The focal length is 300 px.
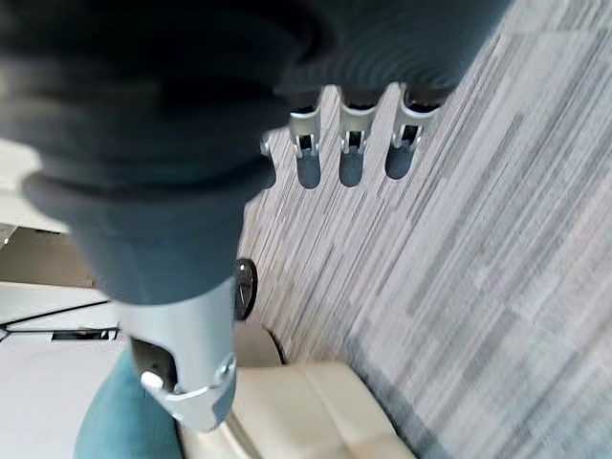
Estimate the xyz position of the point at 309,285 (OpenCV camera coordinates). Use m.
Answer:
(0.059, 0.138, 1.000)

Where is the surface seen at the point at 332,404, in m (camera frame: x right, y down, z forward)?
(0.097, 0.382, 0.723)

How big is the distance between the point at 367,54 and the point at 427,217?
0.705m

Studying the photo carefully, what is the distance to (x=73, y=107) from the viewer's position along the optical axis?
45 mm

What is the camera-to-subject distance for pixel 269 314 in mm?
1168

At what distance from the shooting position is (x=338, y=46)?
58 millimetres

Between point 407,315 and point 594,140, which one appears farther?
point 407,315

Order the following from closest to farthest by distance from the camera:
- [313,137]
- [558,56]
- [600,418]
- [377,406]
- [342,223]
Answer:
[313,137], [600,418], [558,56], [377,406], [342,223]

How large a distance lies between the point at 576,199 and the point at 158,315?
0.657 m

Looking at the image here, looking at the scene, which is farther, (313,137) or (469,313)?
(469,313)

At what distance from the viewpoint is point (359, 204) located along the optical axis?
0.880 m

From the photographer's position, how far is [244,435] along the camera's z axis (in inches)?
22.27

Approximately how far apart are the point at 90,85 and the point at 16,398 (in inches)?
74.65

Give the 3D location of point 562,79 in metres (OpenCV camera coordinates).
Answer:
(0.477, -0.289, 0.527)

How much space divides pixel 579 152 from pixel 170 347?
0.681 m

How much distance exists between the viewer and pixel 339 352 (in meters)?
0.849

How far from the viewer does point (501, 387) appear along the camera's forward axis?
0.539 metres

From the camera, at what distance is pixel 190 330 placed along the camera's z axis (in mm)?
72

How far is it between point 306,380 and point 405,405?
0.238m

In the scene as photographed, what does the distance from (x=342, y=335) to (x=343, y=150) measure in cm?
76.2

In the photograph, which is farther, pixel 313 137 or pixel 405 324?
pixel 405 324

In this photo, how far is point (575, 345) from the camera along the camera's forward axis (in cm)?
46.8

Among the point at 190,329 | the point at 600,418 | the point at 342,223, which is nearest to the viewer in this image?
the point at 190,329
